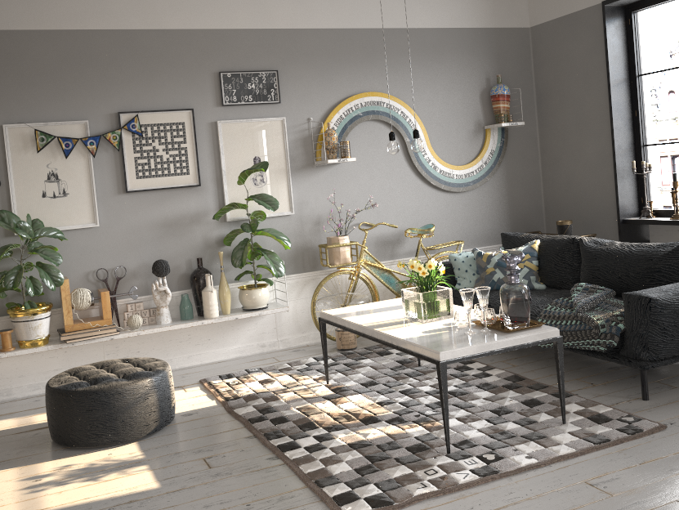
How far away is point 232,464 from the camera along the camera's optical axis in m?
3.63

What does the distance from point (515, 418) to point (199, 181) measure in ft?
9.82

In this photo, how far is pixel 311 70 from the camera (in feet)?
19.6

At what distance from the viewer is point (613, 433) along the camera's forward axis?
3596 millimetres

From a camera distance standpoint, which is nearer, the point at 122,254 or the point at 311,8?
the point at 122,254

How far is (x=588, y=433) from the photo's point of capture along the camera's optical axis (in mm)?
3625

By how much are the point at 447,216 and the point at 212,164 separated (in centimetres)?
223

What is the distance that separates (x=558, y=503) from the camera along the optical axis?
2.98 m

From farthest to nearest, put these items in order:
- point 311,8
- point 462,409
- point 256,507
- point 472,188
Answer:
1. point 472,188
2. point 311,8
3. point 462,409
4. point 256,507

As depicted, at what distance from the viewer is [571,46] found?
642cm

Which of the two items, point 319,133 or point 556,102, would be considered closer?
point 319,133

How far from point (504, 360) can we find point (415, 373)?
26.4 inches

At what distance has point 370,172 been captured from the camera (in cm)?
625

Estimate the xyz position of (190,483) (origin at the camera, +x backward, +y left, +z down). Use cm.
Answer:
(-345, 70, 107)

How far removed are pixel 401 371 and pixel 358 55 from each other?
9.09ft

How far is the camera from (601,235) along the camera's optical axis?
21.1 feet

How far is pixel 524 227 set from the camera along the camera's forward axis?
22.9ft

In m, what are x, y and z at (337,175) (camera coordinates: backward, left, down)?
(-6.13, 0.02, -0.68)

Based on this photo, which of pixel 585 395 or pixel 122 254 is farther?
pixel 122 254

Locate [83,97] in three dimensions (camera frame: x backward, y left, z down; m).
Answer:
(-5.23, 1.89, -1.16)

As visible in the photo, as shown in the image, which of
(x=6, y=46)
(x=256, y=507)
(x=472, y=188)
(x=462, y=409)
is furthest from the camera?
(x=472, y=188)

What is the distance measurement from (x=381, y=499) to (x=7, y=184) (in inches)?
140

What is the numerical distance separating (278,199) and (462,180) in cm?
179
